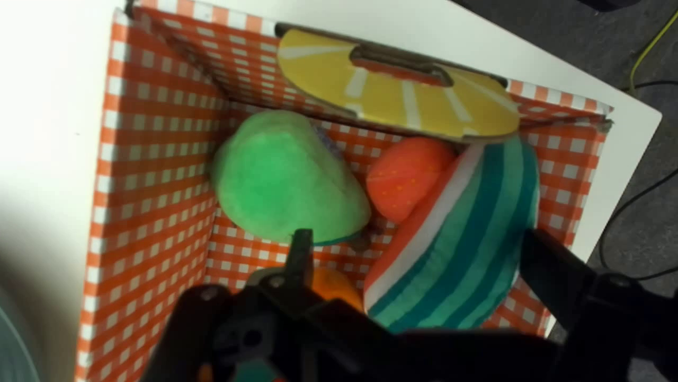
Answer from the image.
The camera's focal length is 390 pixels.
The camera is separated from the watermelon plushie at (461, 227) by 15.4cm.
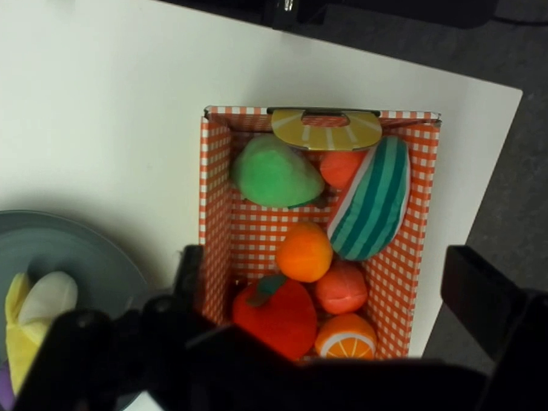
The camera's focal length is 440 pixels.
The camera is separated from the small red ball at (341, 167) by 39.2cm.
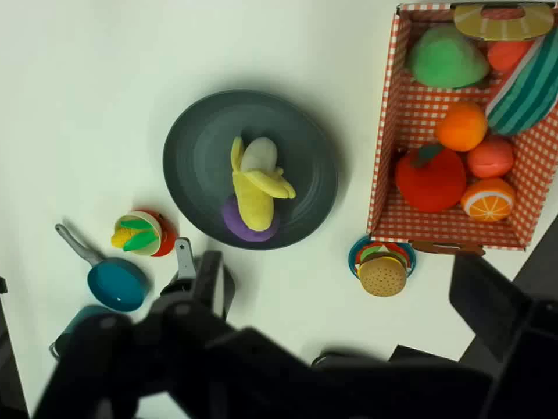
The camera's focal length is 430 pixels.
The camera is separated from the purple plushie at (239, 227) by 61.0cm.
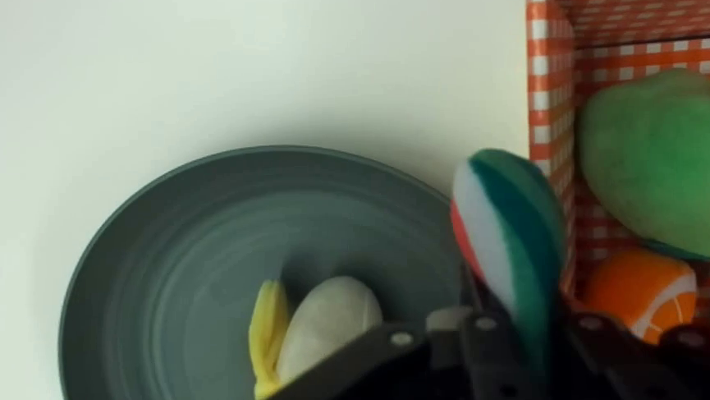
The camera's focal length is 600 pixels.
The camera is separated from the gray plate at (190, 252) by 31.9cm.
